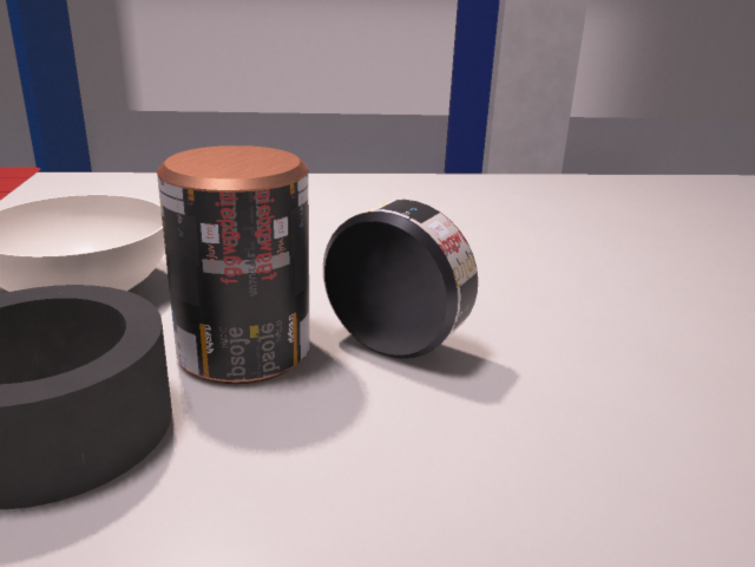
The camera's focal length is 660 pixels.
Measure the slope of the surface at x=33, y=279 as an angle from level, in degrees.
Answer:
76
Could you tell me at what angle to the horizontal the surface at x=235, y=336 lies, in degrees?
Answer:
90
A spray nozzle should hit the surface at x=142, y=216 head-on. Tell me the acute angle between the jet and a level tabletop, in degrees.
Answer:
11
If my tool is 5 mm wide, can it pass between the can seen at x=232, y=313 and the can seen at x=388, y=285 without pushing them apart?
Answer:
yes
